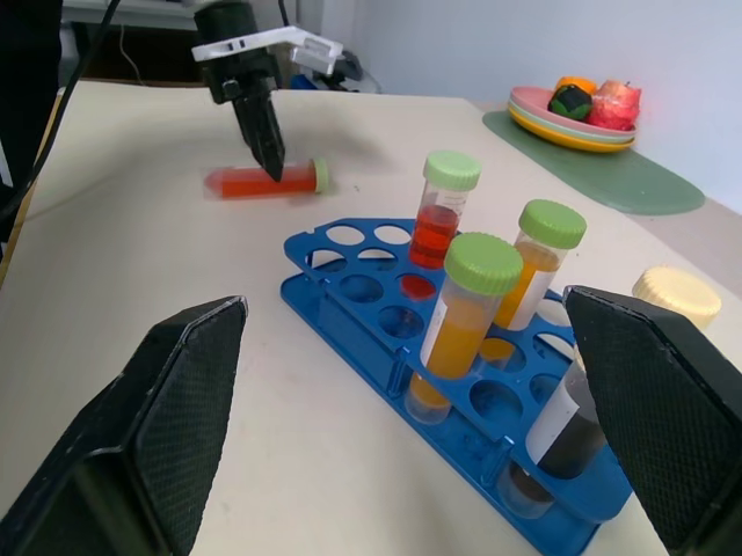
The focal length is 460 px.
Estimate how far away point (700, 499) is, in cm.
6.2
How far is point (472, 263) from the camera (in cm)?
19.2
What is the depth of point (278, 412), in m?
0.25
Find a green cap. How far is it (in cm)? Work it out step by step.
Location: (482, 263)
Edge pixels: (449, 250), (518, 278)
Span in the image = √((518 − 449)² + (278 − 250)²) = 74 px
Real span ≈ 3.1 cm
Depth = focal length × real span ÷ span in the image = 460 × 3.1 ÷ 74 = 19.3 cm
